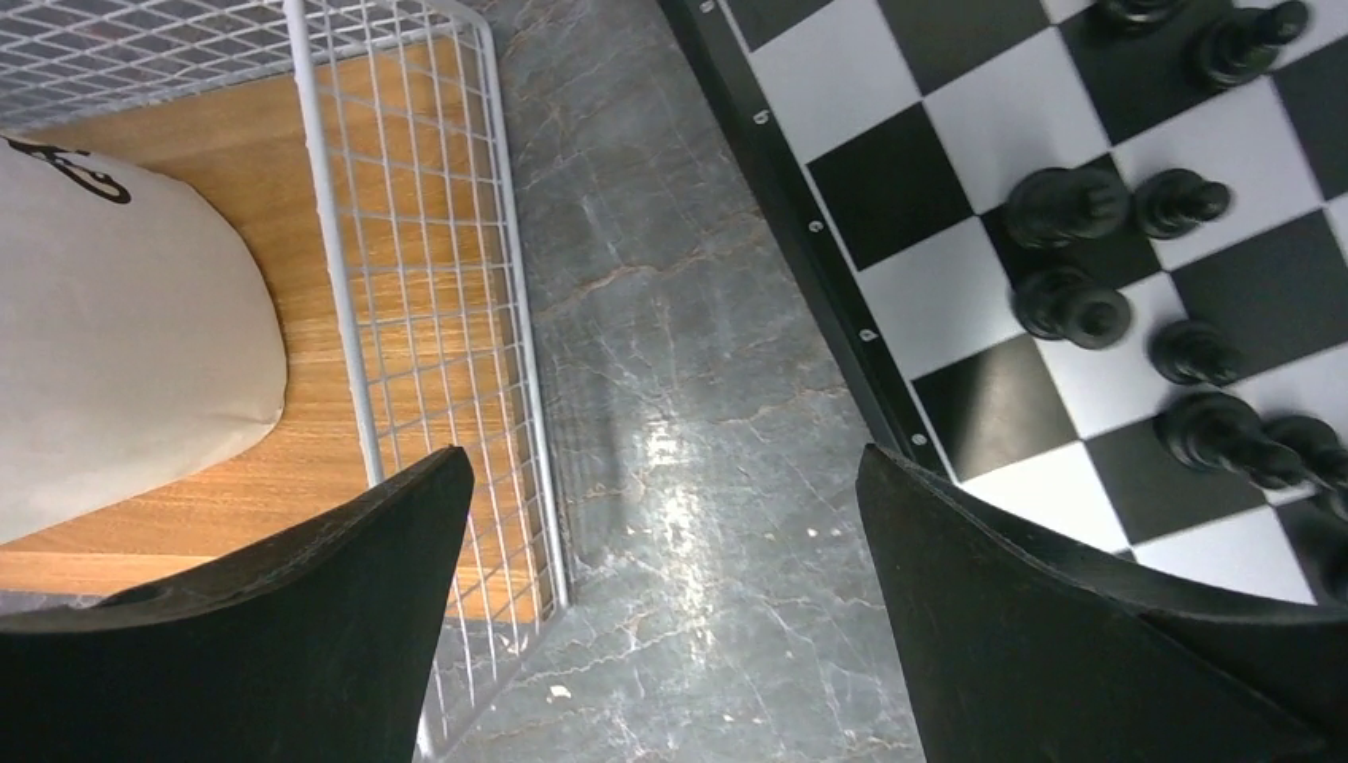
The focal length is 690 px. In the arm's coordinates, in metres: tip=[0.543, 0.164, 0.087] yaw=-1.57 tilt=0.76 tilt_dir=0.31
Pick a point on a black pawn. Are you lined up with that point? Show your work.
Black pawn: at (1181, 199)
Going straight down, the gripper lands at: (725, 403)
Gap right in the picture ≈ 0.108 m
Gap up in the picture ≈ 0.057 m
Picture right, in the arm's axes = (cos(yaw), sin(yaw)) = (cos(-1.57), sin(-1.57)) = (0.001, -1.000)
Picture up, in the arm's axes = (-sin(yaw), cos(yaw)) = (1.000, 0.001)
Move = gap right · picture right + gap up · picture up = 0.108 · (0.001, -1.000) + 0.057 · (1.000, 0.001) = (0.057, -0.108) m
Goal = tip + move = (0.543, 0.164) + (0.057, -0.108) = (0.600, 0.056) m
Distance to move = √(0.057² + (-0.108)²) = 0.122 m
Lined up (within 0.02 m)? 0.122 ≥ 0.02, so no
